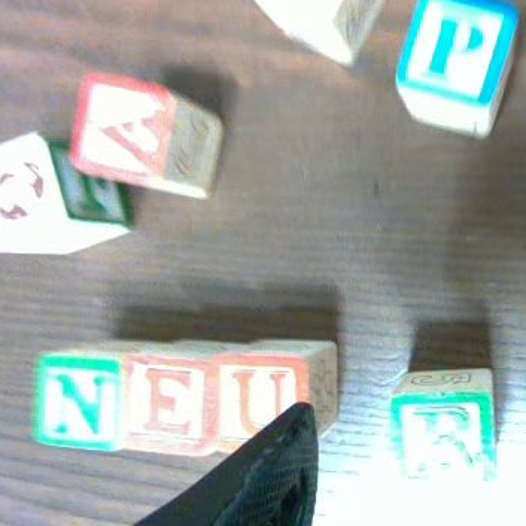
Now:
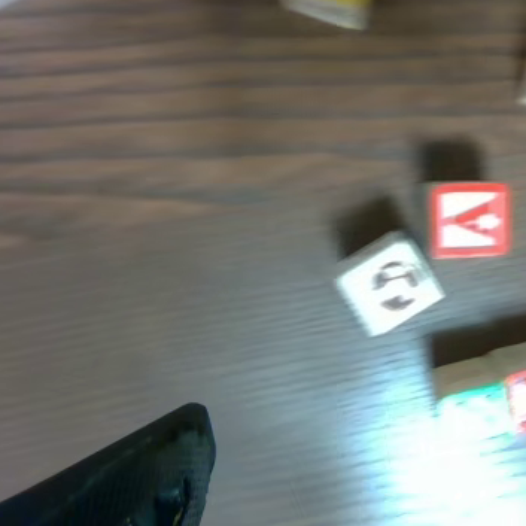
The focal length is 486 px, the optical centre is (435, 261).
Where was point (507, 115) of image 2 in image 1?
[268, 45]
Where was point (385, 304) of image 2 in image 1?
[1, 210]
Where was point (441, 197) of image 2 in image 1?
[91, 88]
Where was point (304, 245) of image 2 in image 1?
hidden
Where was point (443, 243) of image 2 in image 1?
[82, 153]
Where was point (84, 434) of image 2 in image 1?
out of view
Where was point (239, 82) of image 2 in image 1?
out of view
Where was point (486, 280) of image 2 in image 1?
[199, 244]
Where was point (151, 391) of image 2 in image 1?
out of view
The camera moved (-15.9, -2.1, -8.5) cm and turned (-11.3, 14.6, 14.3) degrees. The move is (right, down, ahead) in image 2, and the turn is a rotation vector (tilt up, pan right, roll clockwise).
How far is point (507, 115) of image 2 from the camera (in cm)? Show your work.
In image 1: (268, 45)
Lens distortion: small
Without the rotation = (268, 45) rotated by (11.3, -14.6, -14.3) degrees = (0, -48)
Parallax in x = 0 - 507 = -507 px
Pixels from centre = 0 - 435 = -435 px
Depth = (focal length * move right - pixels from centre * move ahead) / parallax = (486 * (-15.9) - (-435) * (-8.5)) / (-507) = (-7727.4 - 3697.5) / (-507) = -11424.9 / (-507) = 22.5 cm
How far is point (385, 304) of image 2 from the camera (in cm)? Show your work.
In image 1: (1, 210)
Lens distortion: too large to triangulate
Depth ~ 19.8 cm
